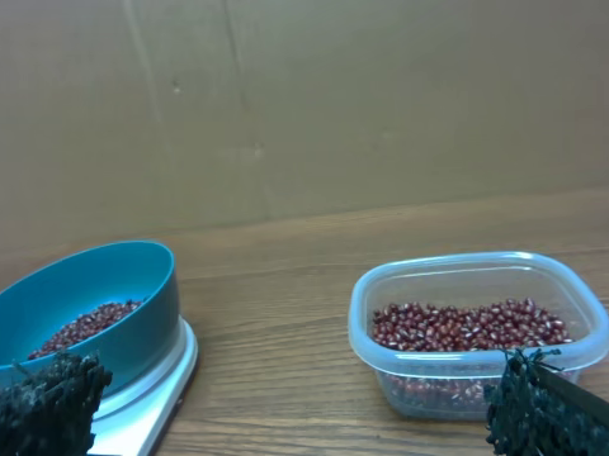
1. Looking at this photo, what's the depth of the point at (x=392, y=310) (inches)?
13.3 inches
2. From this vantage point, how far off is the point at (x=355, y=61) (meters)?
0.548 meters
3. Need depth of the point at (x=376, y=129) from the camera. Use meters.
0.581 meters
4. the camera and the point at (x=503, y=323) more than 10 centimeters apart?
yes
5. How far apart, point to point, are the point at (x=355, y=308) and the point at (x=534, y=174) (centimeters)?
42.0 centimeters
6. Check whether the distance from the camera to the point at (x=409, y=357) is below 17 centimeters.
no
